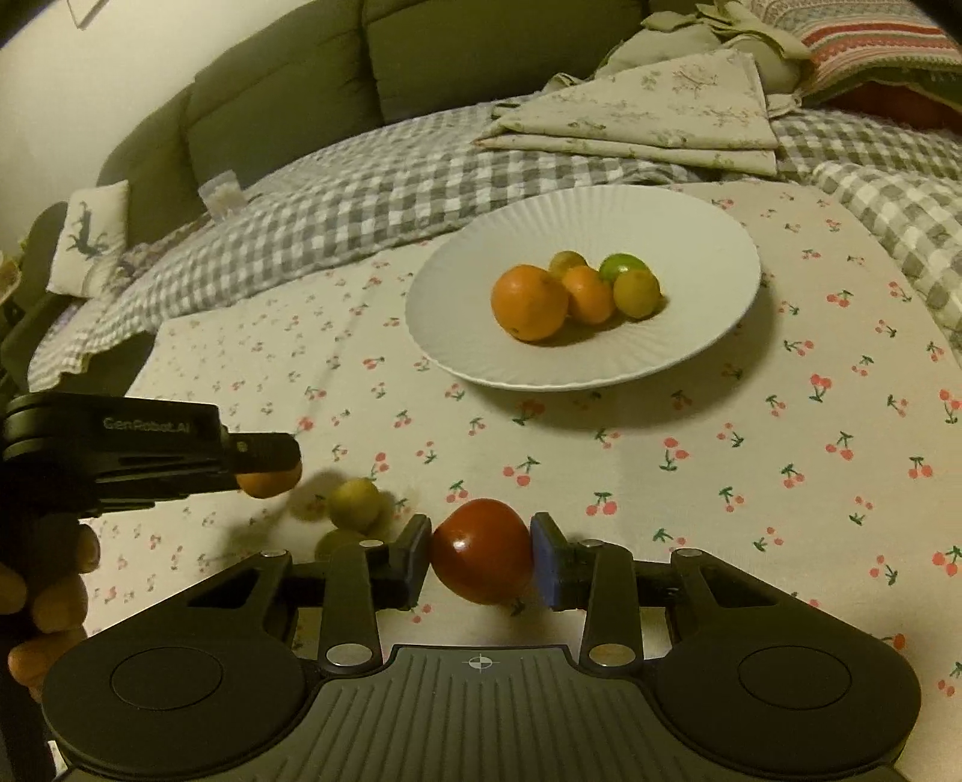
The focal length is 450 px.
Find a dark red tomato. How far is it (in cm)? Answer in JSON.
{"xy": [482, 544], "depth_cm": 12.3}
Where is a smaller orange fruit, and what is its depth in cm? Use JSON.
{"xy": [593, 299], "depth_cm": 23.9}
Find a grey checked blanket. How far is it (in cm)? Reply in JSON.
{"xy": [412, 180], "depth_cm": 41.6}
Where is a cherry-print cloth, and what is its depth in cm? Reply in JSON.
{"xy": [799, 452], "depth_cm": 16.2}
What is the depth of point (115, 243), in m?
0.935
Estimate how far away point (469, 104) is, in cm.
71.4
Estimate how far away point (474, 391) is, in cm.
25.3
